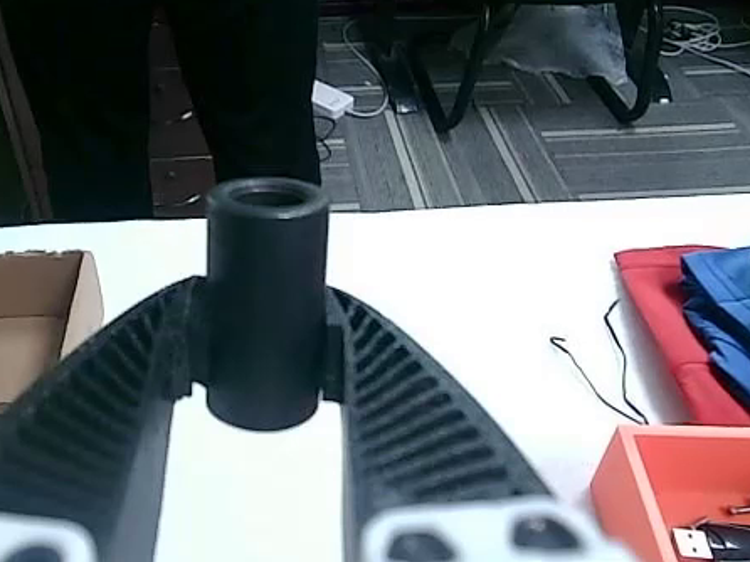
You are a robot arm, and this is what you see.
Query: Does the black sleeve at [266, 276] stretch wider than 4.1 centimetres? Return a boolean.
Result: false
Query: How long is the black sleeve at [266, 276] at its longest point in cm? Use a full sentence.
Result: The overall length of the black sleeve at [266, 276] works out to 4.7 centimetres.
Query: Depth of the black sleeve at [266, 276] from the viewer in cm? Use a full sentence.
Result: Measured from the camera, the black sleeve at [266, 276] is 13.1 centimetres away.
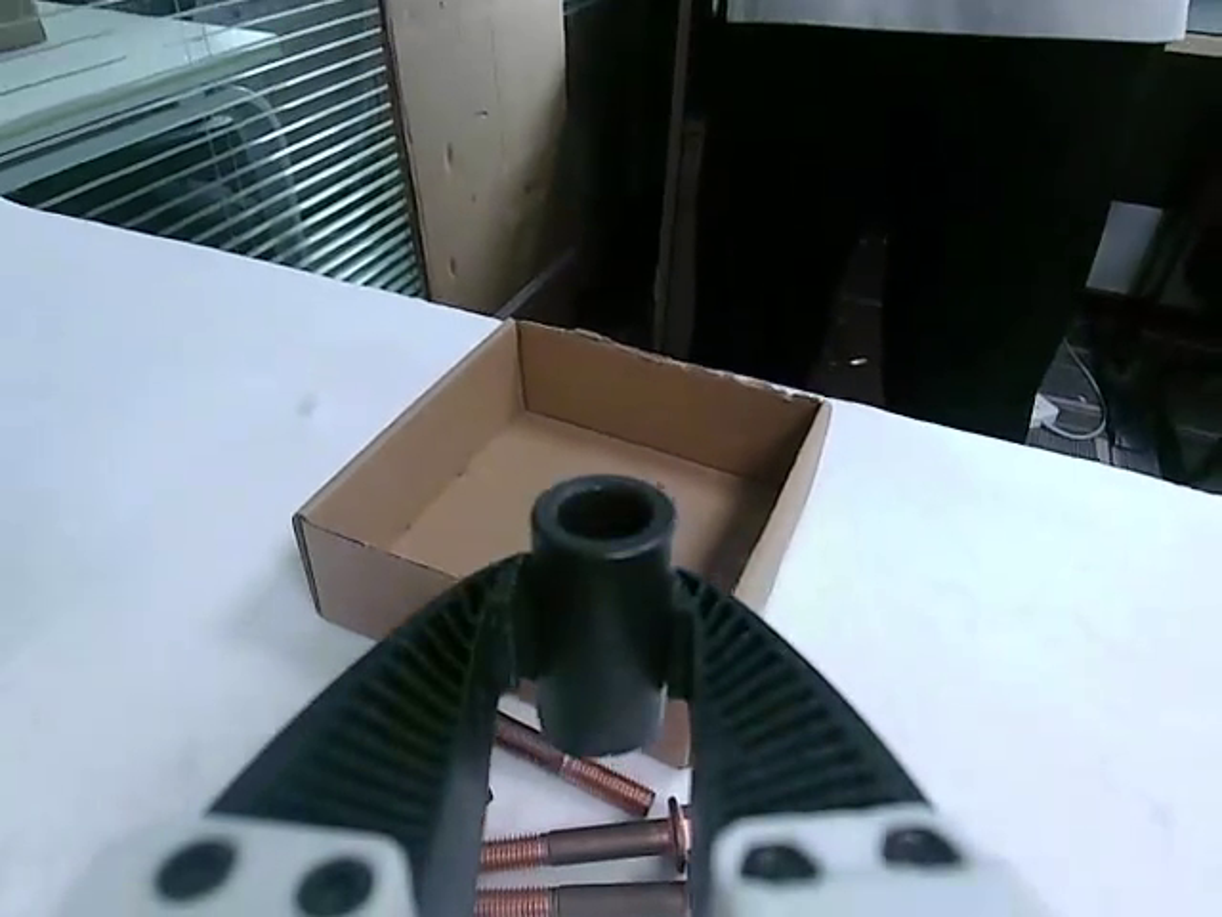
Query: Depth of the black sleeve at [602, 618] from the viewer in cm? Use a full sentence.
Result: Measured from the camera, the black sleeve at [602, 618] is 12.4 centimetres away.
